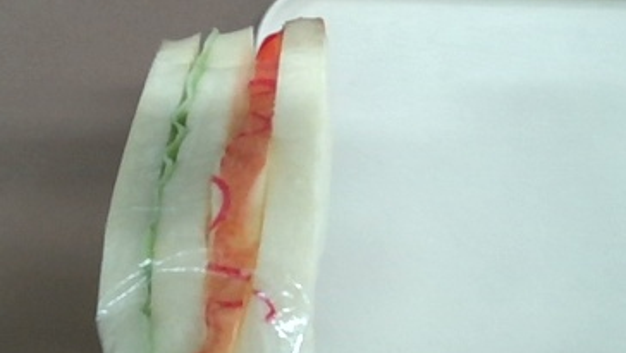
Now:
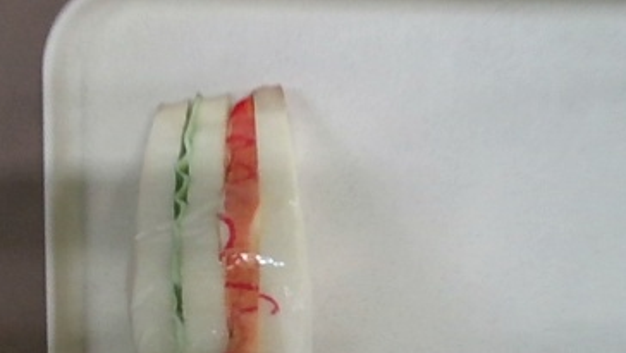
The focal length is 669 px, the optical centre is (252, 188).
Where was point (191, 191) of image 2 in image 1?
moved
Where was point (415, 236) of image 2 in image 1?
[532, 178]
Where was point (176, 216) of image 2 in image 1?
moved
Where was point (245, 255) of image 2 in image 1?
moved
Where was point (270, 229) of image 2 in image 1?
moved
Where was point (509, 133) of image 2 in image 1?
[613, 99]
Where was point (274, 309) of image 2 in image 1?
moved
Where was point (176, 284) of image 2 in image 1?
moved
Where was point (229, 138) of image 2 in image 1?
moved
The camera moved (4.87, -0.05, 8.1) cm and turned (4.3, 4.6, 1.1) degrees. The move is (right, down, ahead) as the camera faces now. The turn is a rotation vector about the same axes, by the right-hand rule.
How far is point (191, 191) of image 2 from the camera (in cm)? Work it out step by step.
In image 1: it moved, so can't triangulate
Depth by eye ≈ 20.0 cm
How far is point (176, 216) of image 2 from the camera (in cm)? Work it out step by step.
In image 1: it moved, so can't triangulate
Depth by eye ≈ 19.8 cm
